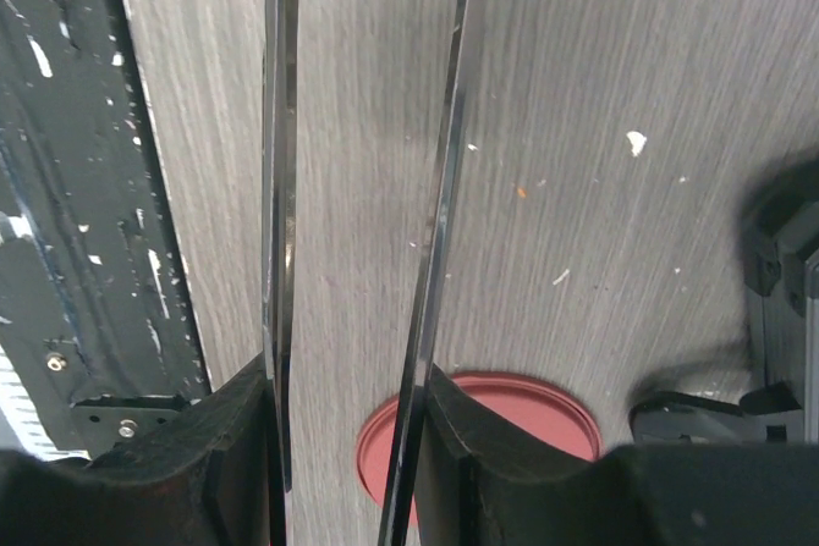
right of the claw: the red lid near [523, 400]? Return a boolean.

true

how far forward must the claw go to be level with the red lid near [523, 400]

5.5 cm in the pointing direction.

